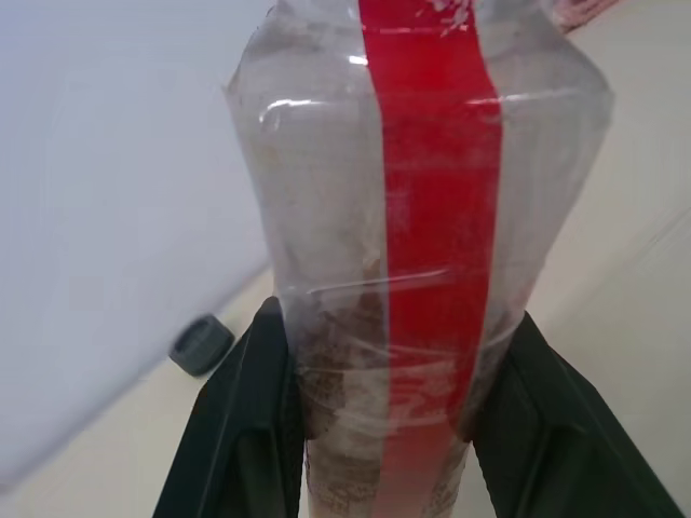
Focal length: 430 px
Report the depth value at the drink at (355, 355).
2.4 in

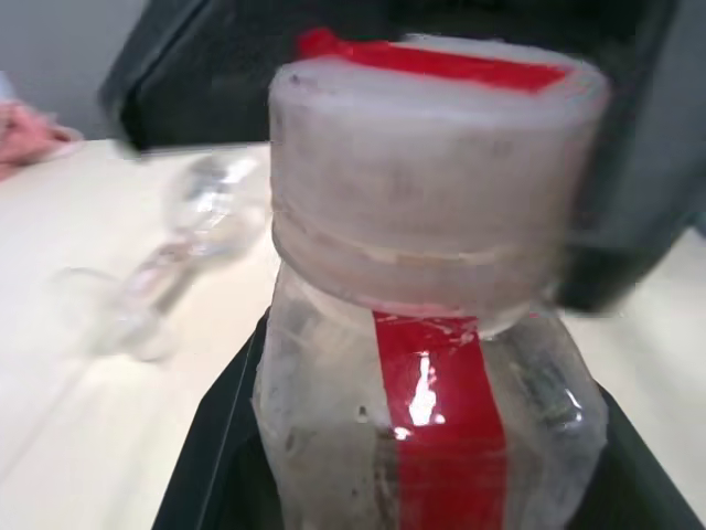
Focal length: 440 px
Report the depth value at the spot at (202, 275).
12.8 in

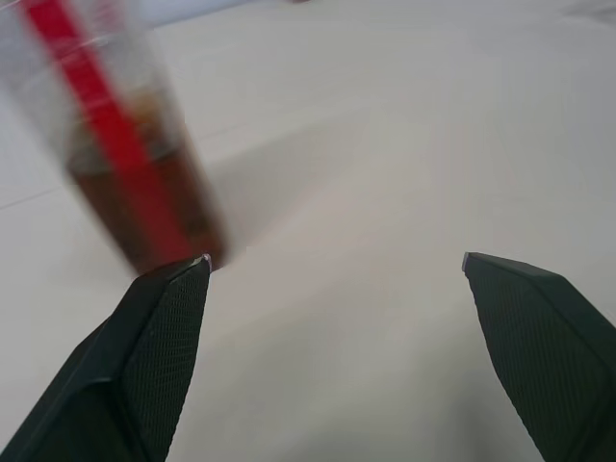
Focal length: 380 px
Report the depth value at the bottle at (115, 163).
5.2 in

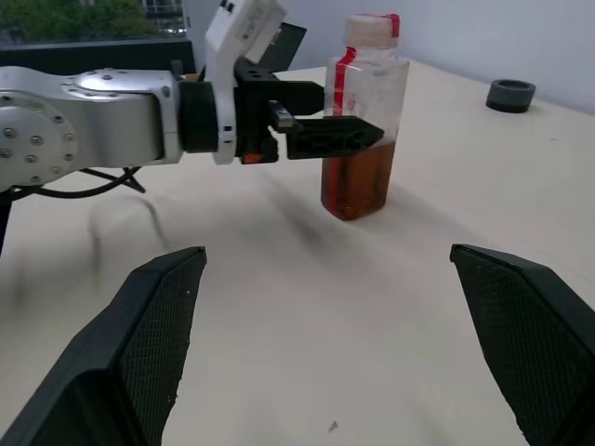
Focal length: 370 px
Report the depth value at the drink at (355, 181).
12.2 in

